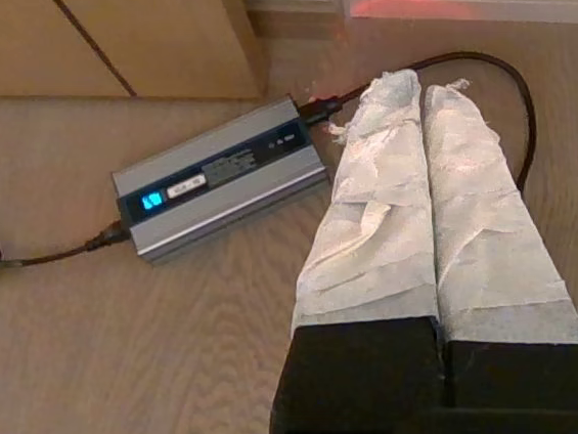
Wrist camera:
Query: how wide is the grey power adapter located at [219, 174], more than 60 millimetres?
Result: yes
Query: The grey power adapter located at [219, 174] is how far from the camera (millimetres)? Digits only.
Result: 751
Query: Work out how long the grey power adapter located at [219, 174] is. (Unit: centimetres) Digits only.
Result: 22.6
